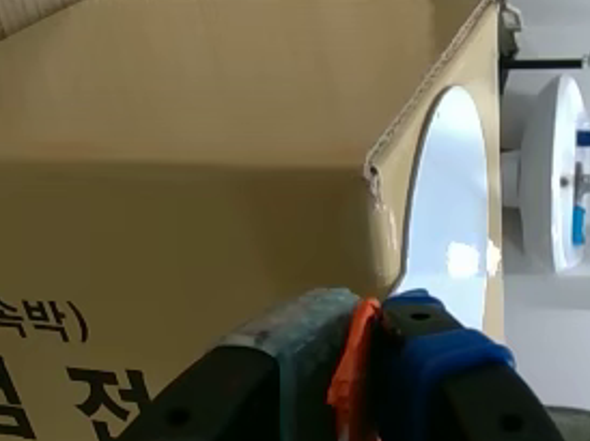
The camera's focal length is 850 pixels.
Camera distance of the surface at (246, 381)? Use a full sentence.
Looking through the camera, the surface at (246, 381) is about 9 cm away.
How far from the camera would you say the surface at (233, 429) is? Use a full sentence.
The range from the camera to the surface at (233, 429) is 8 cm.
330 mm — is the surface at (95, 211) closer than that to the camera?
yes
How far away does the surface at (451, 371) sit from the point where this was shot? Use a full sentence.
The surface at (451, 371) sits 9 cm from the camera.
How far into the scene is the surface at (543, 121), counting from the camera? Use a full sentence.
In this image, the depth of the surface at (543, 121) is roughly 222 cm.
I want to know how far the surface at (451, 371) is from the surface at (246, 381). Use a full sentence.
The segment joining the surface at (451, 371) and the surface at (246, 381) has a length of 2 cm.
